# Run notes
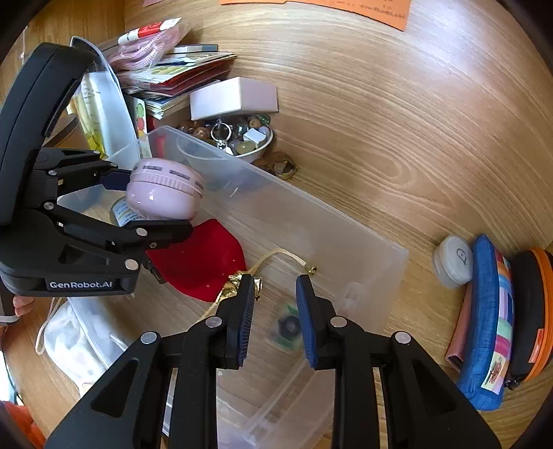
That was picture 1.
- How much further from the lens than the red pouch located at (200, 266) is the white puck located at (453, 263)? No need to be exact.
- 1 inch
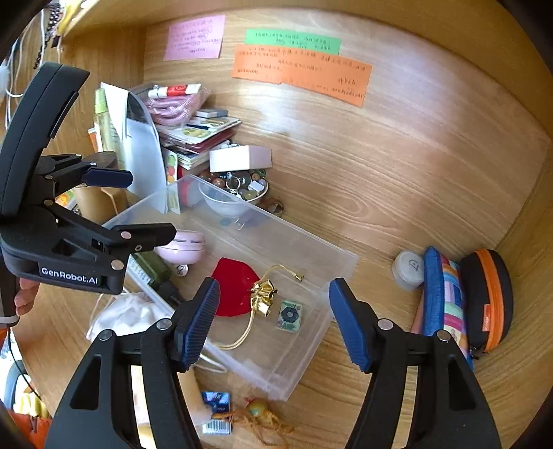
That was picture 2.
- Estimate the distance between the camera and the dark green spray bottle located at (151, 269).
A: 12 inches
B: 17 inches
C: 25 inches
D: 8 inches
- D
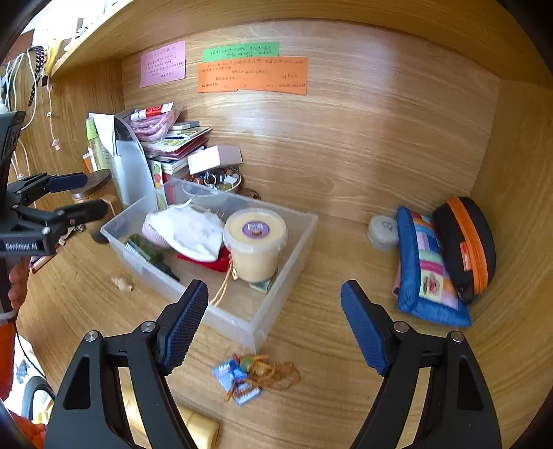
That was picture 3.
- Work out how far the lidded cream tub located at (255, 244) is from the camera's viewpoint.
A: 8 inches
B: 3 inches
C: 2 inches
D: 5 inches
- A
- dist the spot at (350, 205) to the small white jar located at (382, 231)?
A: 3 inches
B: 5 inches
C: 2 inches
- A
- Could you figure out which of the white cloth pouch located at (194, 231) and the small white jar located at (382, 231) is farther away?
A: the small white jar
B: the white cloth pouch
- A
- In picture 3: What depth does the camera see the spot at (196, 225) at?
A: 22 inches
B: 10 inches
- B
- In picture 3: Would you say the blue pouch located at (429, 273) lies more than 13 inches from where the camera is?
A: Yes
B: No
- B
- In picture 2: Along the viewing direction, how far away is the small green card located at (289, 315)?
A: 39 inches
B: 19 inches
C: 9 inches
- C
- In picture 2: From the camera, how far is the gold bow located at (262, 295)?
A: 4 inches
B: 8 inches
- B
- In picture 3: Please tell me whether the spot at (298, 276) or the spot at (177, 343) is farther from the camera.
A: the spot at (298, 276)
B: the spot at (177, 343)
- A
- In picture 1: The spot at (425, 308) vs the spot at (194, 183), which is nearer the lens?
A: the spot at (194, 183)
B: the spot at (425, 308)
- A
